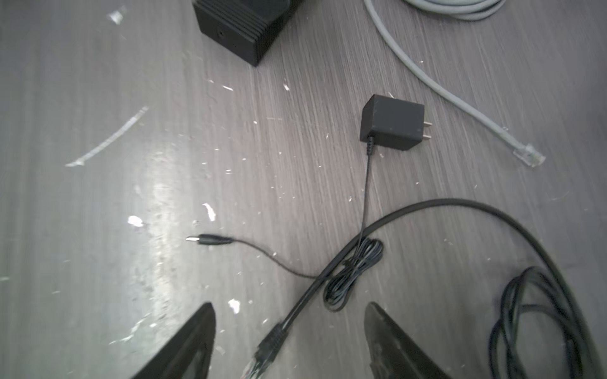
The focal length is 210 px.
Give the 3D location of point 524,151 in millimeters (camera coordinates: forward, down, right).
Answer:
(213, -37, 234)

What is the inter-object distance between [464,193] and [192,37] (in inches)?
12.21

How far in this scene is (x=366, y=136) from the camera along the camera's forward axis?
0.198m

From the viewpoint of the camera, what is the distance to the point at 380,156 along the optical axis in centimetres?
21.1

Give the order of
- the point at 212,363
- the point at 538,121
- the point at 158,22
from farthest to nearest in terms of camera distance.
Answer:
the point at 538,121, the point at 158,22, the point at 212,363

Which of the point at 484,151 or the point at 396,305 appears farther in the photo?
the point at 484,151

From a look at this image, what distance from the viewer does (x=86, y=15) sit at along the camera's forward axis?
20.9 cm

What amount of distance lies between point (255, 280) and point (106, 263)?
0.395 ft

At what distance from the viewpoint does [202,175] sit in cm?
19.1

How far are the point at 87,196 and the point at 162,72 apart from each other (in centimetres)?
12.4

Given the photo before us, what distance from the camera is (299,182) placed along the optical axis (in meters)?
0.198

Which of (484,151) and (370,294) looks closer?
(370,294)

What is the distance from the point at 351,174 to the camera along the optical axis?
8.05 inches

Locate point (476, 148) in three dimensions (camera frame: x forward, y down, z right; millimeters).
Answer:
(223, -42, 195)

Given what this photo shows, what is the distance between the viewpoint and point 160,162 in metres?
0.190

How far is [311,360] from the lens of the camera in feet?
0.567

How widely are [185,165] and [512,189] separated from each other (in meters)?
0.325

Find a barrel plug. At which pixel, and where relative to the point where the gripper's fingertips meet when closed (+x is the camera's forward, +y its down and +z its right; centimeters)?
(211, 240), offset (8.4, -1.2, -6.5)
